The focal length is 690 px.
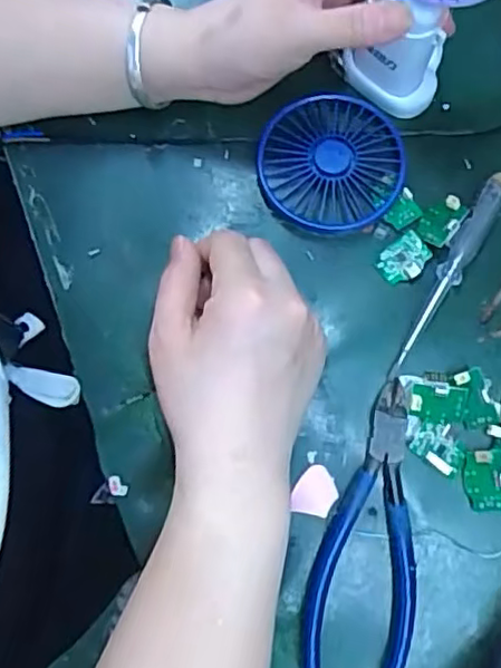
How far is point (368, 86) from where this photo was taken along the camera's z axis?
0.399 meters

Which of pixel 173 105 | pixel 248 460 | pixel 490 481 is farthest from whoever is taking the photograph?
pixel 173 105

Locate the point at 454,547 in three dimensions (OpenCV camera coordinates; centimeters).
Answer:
(11.0, 11.0, 37.8)

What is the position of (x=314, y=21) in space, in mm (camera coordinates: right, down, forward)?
(32, -155, 321)

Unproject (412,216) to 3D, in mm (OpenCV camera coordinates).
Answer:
(98, -71, 400)

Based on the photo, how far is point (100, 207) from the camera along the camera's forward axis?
1.343ft

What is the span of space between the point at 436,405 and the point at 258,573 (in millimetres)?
130

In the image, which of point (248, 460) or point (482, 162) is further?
point (482, 162)

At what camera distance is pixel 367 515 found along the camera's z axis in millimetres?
384

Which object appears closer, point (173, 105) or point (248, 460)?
point (248, 460)

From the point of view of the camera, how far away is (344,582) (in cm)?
38.1

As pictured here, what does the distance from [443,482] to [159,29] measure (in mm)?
286

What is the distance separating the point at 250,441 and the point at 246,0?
21.6cm

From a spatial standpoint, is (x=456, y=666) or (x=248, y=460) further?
(x=456, y=666)

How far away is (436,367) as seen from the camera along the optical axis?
15.15 inches

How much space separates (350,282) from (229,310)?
0.340 feet

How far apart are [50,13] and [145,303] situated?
0.166 m

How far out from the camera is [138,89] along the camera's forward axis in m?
0.374

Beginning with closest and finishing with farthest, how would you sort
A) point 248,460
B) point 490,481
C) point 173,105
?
1. point 248,460
2. point 490,481
3. point 173,105

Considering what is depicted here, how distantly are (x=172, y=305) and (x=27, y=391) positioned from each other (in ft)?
0.515

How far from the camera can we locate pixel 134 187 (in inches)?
16.20

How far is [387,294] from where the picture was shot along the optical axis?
1.295ft

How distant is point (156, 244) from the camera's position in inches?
15.86
